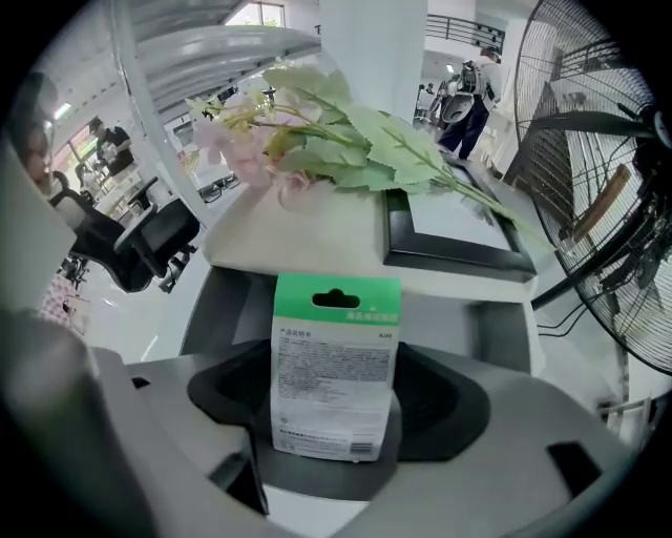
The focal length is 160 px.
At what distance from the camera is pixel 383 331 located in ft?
0.224

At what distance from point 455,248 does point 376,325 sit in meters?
0.064

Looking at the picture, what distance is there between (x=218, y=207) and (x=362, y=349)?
488 mm

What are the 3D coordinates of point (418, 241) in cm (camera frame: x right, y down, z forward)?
(4.6, -1.3, 8.3)

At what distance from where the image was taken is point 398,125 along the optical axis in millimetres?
80

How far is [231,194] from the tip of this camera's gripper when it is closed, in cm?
48.5

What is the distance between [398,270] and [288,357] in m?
0.076

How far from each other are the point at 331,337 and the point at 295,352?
0.065 feet

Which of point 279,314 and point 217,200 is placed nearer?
point 279,314

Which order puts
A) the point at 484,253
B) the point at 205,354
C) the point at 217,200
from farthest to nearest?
the point at 217,200 → the point at 484,253 → the point at 205,354

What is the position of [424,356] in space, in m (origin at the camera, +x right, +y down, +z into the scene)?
(0.040, 0.042, 0.061)

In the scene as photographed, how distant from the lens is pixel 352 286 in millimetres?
72

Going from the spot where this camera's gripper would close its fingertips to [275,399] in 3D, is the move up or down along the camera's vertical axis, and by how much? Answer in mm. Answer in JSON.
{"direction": "down", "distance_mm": 19}

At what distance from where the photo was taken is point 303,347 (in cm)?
7.0

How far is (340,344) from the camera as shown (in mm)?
69

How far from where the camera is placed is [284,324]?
0.073 metres

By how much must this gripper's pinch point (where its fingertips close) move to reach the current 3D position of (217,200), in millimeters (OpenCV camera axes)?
(-336, -240, 268)

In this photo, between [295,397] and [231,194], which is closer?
[295,397]

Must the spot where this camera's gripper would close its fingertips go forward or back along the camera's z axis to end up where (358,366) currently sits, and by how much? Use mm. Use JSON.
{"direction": "back", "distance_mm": 40}

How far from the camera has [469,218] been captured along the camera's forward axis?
0.092 m

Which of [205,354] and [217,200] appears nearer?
[205,354]

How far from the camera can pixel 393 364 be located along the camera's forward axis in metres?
0.067

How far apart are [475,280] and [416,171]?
0.081 meters

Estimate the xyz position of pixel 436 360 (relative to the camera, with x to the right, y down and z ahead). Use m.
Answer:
(0.043, 0.042, 0.056)

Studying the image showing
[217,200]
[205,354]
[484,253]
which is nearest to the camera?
[205,354]

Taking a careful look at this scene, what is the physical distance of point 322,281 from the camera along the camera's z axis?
0.242 ft

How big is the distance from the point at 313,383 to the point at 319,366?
0.010 meters
